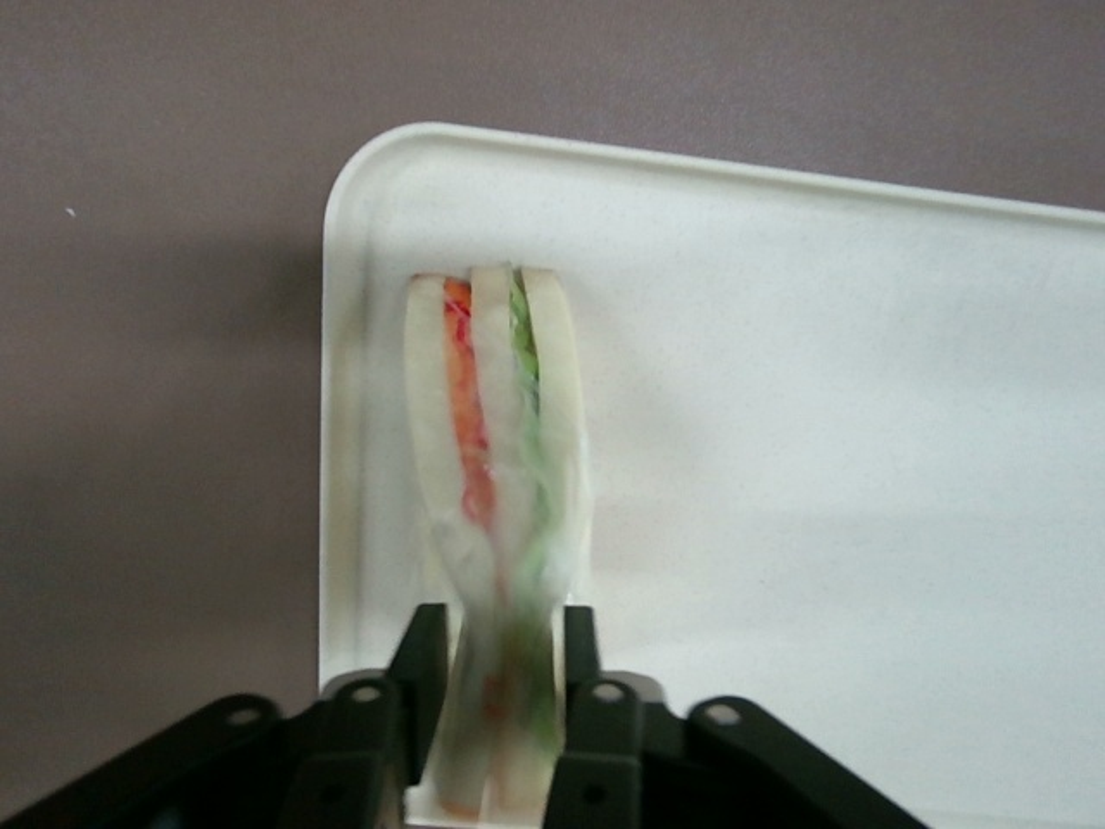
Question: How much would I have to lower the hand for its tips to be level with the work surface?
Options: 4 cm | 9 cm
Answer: 9 cm

